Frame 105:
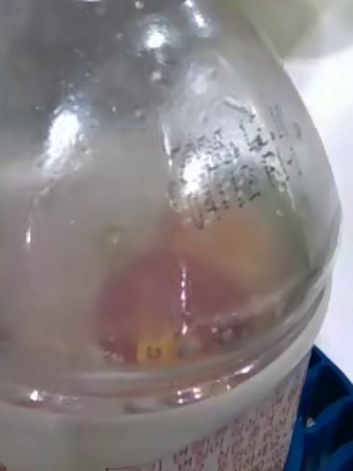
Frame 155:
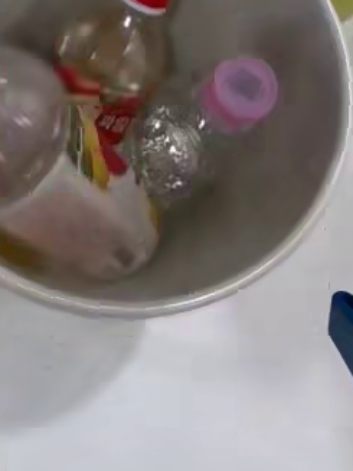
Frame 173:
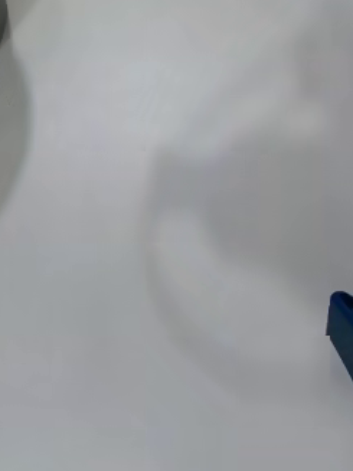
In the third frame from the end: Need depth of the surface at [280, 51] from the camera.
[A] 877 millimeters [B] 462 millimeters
B
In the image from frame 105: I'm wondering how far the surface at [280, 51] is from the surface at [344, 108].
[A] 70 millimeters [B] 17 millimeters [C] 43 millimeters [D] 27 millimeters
A
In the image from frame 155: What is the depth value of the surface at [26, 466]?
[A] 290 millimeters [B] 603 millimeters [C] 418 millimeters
C
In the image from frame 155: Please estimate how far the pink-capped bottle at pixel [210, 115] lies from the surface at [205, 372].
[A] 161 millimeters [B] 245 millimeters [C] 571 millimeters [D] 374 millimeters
B
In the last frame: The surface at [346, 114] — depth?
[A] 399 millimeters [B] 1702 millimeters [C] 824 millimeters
A
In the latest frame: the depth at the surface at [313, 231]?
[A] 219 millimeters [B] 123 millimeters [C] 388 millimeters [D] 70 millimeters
C
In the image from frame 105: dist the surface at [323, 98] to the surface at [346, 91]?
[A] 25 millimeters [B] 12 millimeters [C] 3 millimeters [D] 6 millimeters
A
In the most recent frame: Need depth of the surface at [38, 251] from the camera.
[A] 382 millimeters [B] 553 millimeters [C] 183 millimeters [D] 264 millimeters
A
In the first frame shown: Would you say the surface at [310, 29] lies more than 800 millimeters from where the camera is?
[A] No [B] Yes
A
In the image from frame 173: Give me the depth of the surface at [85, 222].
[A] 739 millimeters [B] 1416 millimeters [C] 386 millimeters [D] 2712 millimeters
C
